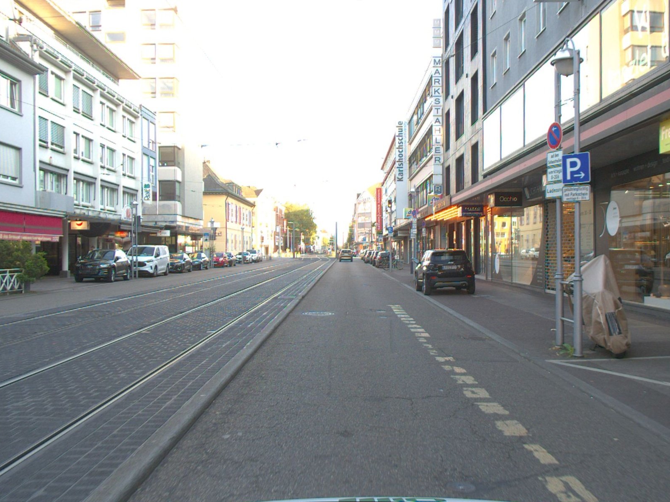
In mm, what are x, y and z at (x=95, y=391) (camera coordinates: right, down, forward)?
(-2438, 1370, 6984)

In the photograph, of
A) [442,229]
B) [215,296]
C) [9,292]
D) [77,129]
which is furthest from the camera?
[442,229]

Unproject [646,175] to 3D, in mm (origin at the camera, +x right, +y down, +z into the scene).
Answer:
(7011, -1611, 14995)

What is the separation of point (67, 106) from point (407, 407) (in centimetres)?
3907

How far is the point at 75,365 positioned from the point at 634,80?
1196 centimetres

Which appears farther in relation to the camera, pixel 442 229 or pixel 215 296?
pixel 442 229

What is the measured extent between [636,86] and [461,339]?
641cm

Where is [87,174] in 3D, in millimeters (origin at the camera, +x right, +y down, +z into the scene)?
(-15925, -4698, 44045)

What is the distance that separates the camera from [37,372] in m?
8.09

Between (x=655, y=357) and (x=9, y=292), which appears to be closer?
(x=655, y=357)

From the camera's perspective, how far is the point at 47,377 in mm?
7842

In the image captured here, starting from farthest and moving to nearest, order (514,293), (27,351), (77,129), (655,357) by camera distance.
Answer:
(77,129) > (514,293) > (27,351) > (655,357)

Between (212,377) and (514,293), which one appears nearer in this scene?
(212,377)

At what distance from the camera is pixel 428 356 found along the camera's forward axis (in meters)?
9.84

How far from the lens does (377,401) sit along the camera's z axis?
22.6 feet

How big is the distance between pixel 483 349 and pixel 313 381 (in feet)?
12.5

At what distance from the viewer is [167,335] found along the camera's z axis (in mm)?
11686

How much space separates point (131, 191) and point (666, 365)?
48635 mm

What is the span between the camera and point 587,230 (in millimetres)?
18753

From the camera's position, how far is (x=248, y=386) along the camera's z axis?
7618mm

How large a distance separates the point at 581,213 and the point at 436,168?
27079 millimetres

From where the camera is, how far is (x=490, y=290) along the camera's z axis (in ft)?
79.3

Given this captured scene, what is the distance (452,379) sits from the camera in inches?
317
